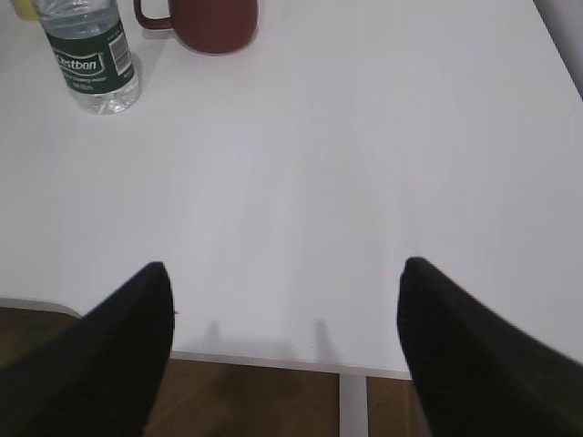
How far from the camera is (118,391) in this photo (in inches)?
3.35

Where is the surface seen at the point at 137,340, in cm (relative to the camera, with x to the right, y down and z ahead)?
(-3.3, 2.9, 9.4)

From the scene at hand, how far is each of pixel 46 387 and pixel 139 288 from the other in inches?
1.38

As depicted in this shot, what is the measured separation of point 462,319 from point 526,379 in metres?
0.020

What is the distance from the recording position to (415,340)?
0.109 m

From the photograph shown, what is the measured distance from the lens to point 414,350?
0.110 metres

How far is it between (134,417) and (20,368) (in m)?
0.030

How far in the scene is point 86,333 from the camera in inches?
3.25

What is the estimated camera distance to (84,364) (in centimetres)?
7.3

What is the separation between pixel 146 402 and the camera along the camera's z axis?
10.0 cm

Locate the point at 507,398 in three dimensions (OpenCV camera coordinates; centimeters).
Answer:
(3.3, 3.0, 6.9)

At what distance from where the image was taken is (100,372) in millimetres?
77

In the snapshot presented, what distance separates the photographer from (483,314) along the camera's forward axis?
3.58 inches

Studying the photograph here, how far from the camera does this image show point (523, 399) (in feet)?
0.211

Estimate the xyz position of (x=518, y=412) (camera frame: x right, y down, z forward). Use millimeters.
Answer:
(33, 31, 65)

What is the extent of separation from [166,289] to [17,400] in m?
0.051

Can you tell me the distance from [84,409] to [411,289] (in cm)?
7.4
